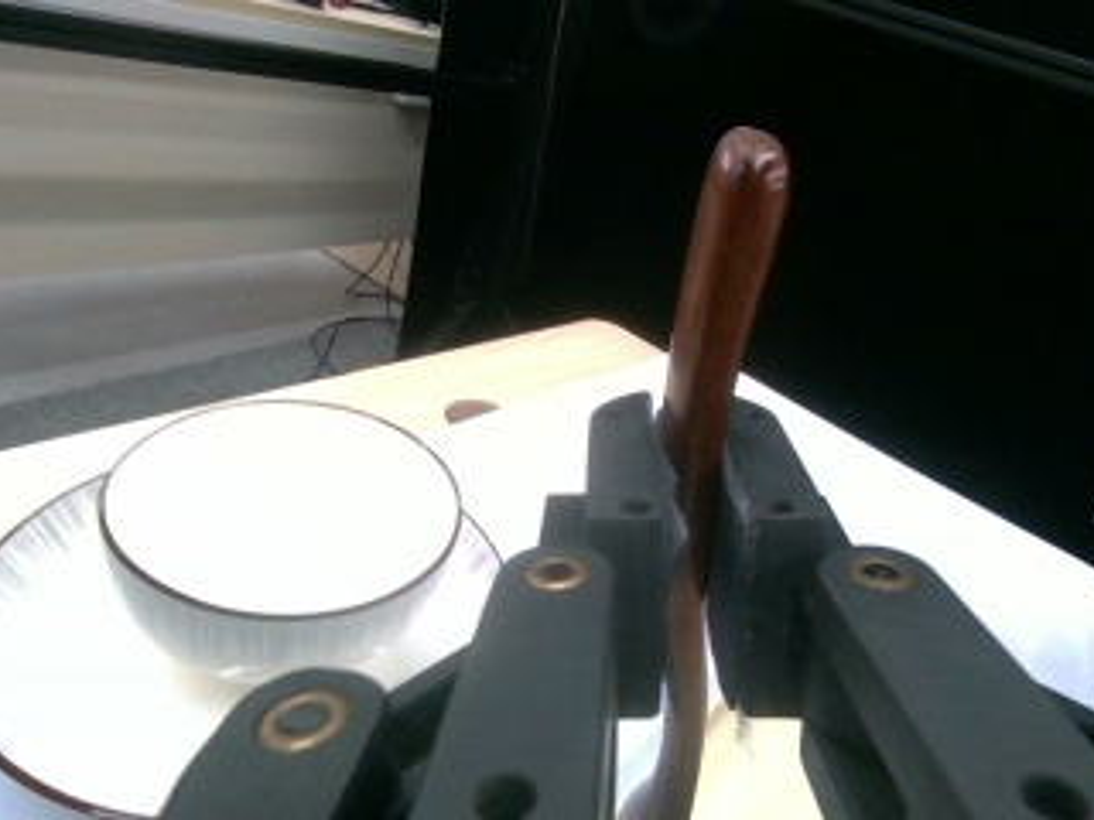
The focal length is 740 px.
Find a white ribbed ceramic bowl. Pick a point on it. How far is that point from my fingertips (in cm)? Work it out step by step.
Where the fingertips would meet: at (668, 459), depth ≈ 11.4 cm
White ribbed ceramic bowl: at (282, 514), depth ≈ 29.9 cm
Forward = object depth - fingertip depth = 29.9 - 11.4 = 18.5 cm
Right of the fingertips ≈ -14.0 cm
Down from the fingertips ≈ 3.4 cm
Distance = √(forward² + right² + down²) = √(18.5² + (-14.0)² + 3.4²) = 23.4 cm
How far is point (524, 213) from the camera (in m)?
1.54
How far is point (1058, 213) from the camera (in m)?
1.07
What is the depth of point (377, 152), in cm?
176.3
